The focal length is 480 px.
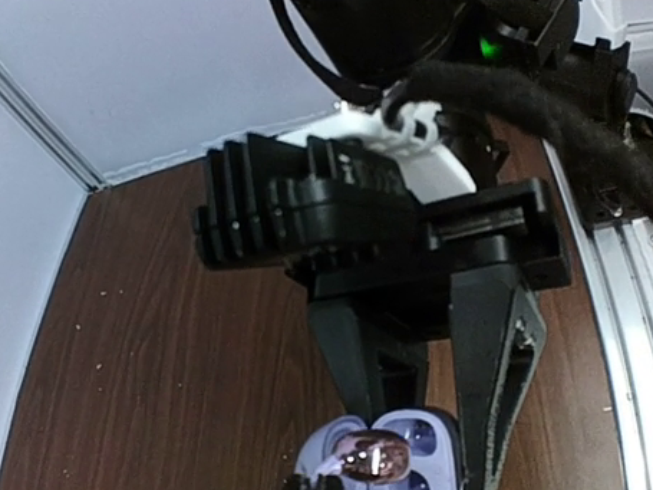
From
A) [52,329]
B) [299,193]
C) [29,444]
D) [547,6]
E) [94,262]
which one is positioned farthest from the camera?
[94,262]

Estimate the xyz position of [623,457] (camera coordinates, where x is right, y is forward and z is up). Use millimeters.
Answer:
(225, 293, -159)

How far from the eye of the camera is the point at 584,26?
31.8 cm

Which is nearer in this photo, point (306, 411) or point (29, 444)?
point (306, 411)

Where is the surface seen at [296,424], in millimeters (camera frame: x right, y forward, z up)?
(-26, 409, -159)

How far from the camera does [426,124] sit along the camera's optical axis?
0.120 m

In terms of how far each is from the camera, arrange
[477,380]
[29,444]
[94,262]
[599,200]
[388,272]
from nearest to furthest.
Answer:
1. [477,380]
2. [388,272]
3. [599,200]
4. [29,444]
5. [94,262]

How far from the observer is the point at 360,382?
0.495ft

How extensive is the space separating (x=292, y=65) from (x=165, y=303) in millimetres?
357

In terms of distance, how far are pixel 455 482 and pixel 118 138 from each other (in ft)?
2.538

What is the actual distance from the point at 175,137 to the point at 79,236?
0.226 metres

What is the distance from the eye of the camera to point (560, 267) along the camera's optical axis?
0.153 m

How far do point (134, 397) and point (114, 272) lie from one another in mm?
204

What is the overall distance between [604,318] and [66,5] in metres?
0.732

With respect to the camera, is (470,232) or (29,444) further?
(29,444)

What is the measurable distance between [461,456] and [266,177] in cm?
10.1

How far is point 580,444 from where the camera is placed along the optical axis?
0.312 m

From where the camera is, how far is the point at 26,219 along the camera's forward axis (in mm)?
670

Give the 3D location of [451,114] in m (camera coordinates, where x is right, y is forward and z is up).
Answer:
(0.049, 0.180, 0.051)

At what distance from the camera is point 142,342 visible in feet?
1.736

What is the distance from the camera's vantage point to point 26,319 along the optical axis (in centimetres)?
63.1

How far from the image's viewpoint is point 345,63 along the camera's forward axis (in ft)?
0.576

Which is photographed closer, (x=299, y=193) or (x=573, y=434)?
(x=299, y=193)
